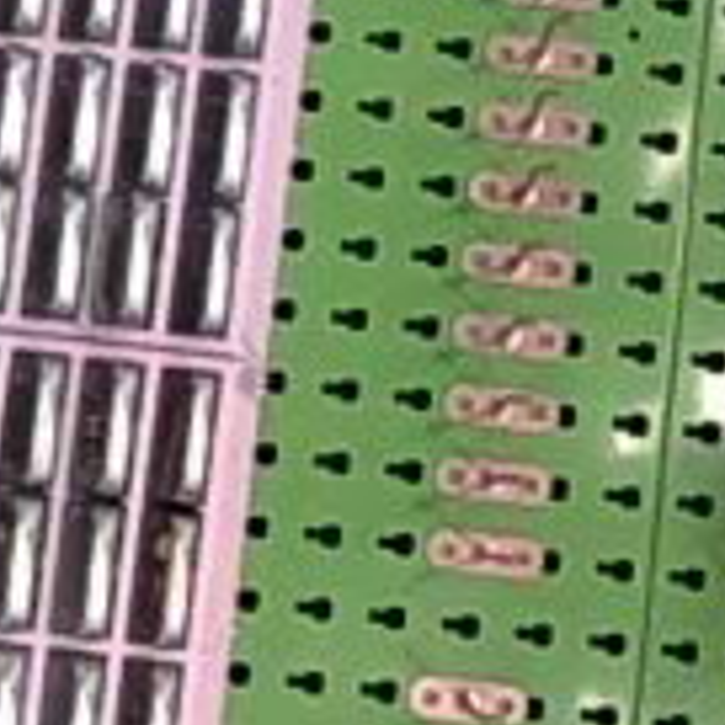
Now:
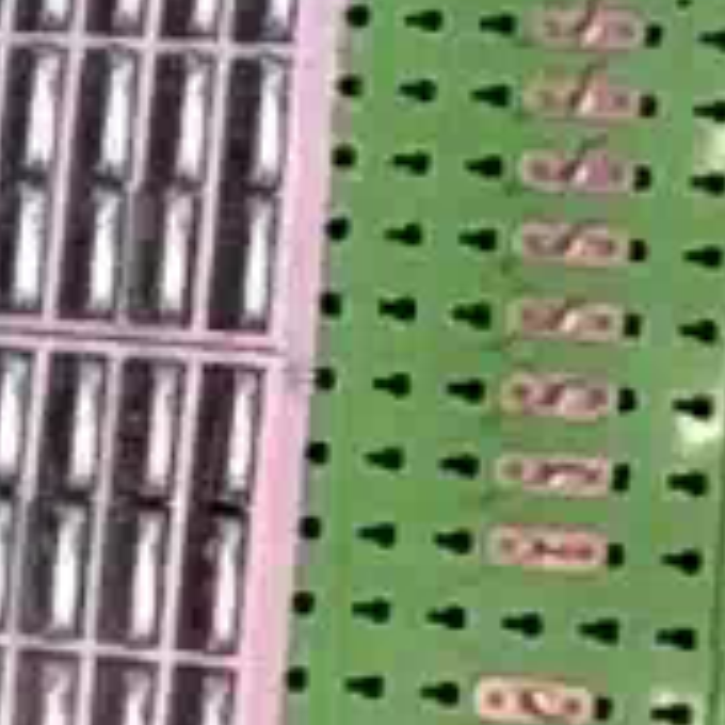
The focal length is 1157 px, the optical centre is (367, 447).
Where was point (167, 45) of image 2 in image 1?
[139, 54]
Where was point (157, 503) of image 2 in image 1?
[112, 501]
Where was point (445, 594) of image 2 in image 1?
[386, 595]
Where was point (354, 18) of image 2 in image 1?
[316, 34]
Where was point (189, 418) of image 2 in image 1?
[147, 419]
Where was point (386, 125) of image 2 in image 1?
[344, 140]
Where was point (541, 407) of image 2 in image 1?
[484, 418]
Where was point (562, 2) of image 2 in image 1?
[518, 30]
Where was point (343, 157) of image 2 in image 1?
[301, 170]
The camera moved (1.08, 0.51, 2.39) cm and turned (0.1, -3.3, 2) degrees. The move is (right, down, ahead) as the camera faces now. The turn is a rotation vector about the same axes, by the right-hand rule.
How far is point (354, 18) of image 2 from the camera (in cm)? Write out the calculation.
Match in image 1: (316, 34)
Lens distortion: small
Without the rotation = (316, 34) rotated by (-0.1, 3.3, -2) degrees = (368, 38)
Disparity in y = 38 - 18 = 20 px
Pixels from centre = 38 - 447 = -409 px
Depth = (focal length · move down - pixels from centre · move ahead) / disparity = (1157 · 0.51 - (-409) · 2.39) / 20 = (590.07 - (-977.51)) / 20 = 1567.58 / 20 = 78.4 cm
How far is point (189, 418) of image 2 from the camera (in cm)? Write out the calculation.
Match in image 1: (147, 419)
Lens distortion: small
Without the rotation = (147, 419) rotated by (-0.1, 3.3, -2) degrees = (215, 428)
Disparity in x = 215 - 189 = 26 px
Pixels from centre = 215 - 367 = -152 px
Depth = (focal length · move right - pixels from centre · move ahead) / disparity = (1157 · 1.08 - (-152) · 2.39) / 26 = (1249.56 - (-363.28)) / 26 = 1612.84 / 26 = 62.0 cm
